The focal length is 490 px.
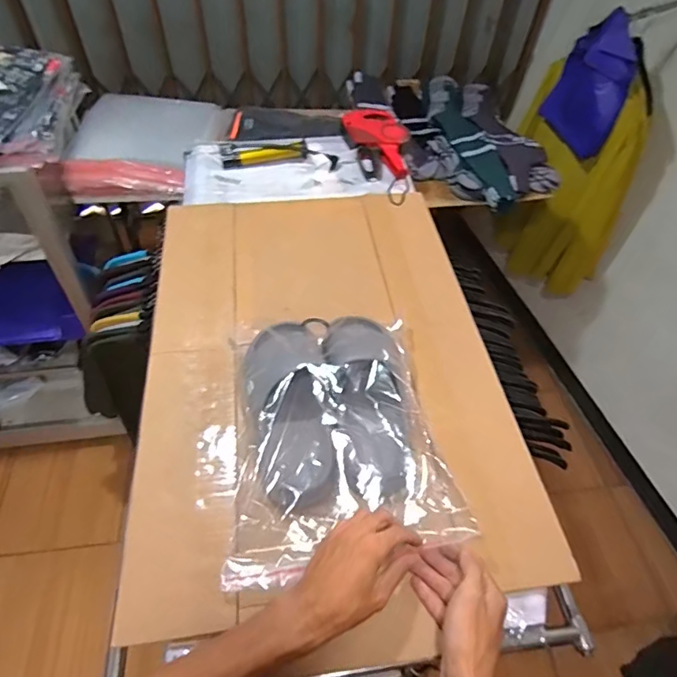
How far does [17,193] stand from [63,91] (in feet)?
0.853

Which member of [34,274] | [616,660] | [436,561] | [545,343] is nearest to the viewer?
[436,561]

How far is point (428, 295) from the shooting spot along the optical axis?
0.801 m

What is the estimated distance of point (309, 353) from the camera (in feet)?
2.125

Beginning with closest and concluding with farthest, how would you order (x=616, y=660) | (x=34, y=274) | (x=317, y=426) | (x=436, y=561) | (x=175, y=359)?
(x=436, y=561) < (x=317, y=426) < (x=175, y=359) < (x=34, y=274) < (x=616, y=660)

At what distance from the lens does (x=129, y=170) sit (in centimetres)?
109.4

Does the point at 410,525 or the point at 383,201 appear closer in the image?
the point at 410,525

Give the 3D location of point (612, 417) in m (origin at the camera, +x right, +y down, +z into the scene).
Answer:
(0.929, 0.266, 1.661)

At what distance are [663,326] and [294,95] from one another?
1682mm

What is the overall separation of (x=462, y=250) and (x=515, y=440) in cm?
160.4

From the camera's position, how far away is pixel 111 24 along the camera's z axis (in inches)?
77.47

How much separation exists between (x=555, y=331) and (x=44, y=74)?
5.698ft

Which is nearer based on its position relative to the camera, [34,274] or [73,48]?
[34,274]

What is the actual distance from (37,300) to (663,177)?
1794 millimetres

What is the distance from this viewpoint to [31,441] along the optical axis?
1624 millimetres

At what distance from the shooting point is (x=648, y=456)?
5.128 feet

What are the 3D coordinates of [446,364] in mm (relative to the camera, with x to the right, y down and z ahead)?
(162, 39, 738)

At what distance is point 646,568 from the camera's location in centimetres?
151.3

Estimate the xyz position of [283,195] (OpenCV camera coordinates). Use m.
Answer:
(-0.114, -0.297, 1.019)

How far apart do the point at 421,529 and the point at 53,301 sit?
1.066 meters

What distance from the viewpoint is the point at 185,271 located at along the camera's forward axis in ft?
2.703

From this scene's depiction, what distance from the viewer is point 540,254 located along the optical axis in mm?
1686

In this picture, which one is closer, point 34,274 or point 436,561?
point 436,561
